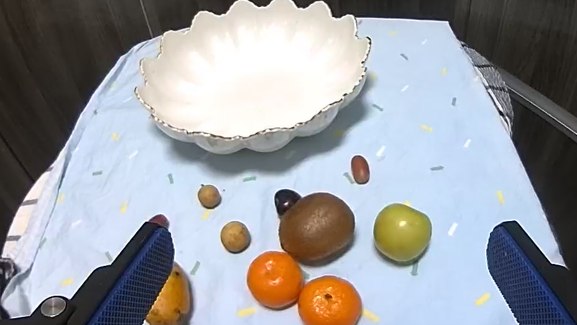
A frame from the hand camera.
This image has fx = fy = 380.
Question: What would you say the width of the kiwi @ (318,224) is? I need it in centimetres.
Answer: roughly 6.0 cm

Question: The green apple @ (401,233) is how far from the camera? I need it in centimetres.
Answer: Somewhere near 28.2 cm.

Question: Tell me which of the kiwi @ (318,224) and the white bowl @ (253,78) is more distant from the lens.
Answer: That's the white bowl.

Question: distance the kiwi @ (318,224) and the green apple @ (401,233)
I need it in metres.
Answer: Estimated: 0.065 m.

